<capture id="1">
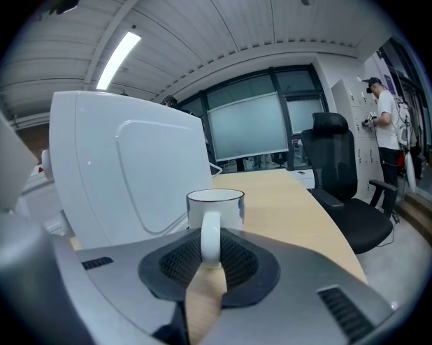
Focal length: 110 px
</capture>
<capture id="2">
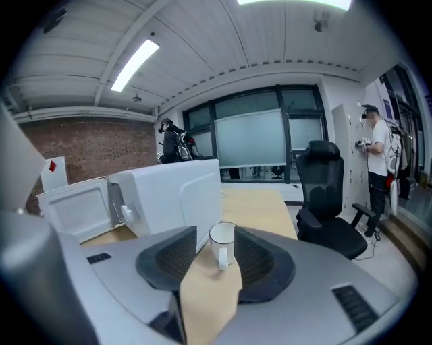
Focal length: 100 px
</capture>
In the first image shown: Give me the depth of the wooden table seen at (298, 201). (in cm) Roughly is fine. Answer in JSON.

{"value_cm": 25}

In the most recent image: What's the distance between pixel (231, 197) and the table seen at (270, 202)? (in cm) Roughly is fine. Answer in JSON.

{"value_cm": 24}

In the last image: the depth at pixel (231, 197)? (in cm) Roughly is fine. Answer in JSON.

{"value_cm": 67}

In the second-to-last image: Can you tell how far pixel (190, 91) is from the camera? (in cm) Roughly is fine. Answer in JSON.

{"value_cm": 221}

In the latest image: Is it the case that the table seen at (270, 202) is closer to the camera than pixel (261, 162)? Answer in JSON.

{"value": true}

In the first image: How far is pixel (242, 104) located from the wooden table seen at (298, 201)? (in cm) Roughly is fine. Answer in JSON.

{"value_cm": 249}

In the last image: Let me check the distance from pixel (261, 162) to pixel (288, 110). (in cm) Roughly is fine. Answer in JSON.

{"value_cm": 138}

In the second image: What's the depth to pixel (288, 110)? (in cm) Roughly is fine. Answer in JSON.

{"value_cm": 175}

